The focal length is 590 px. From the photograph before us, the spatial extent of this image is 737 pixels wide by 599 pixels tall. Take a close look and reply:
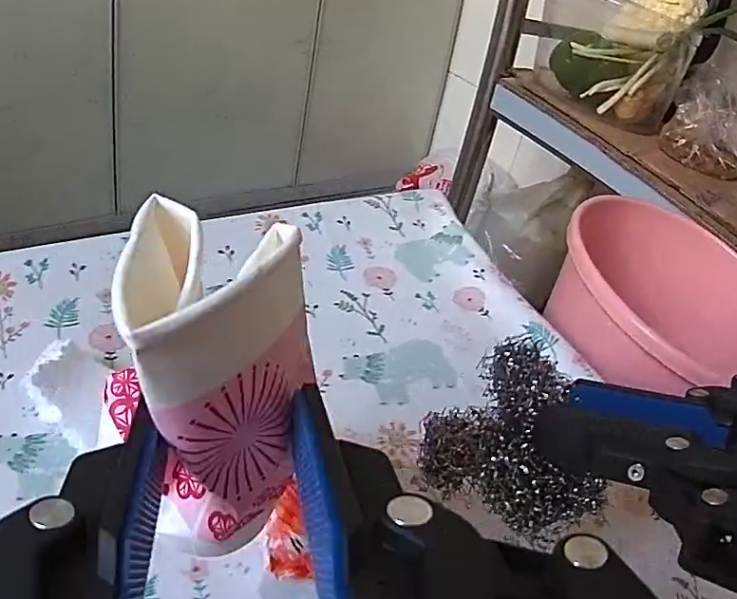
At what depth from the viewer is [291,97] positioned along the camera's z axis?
1098 millimetres

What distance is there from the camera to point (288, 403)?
0.384 ft

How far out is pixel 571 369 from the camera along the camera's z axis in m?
0.338

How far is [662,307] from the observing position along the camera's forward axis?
0.518m

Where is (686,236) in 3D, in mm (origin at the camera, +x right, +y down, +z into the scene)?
(298, -50, 483)

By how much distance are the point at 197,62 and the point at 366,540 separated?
1.009 m

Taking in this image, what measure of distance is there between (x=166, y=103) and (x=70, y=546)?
1.010m

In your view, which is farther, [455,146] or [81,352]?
[455,146]

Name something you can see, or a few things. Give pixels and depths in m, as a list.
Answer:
- crumpled pink paper cup [214, 364]: 0.099 m

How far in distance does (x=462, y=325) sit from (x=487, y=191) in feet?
2.385

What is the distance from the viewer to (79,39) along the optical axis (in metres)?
0.780

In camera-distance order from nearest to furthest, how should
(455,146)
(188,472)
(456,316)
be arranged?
1. (188,472)
2. (456,316)
3. (455,146)

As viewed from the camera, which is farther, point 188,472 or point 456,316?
point 456,316

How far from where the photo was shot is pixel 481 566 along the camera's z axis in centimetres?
7.4

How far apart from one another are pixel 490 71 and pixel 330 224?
44.1 cm

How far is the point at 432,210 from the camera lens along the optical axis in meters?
0.436

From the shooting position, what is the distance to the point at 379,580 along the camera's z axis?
76 mm

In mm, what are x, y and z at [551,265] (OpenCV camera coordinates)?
(237, -40, 728)
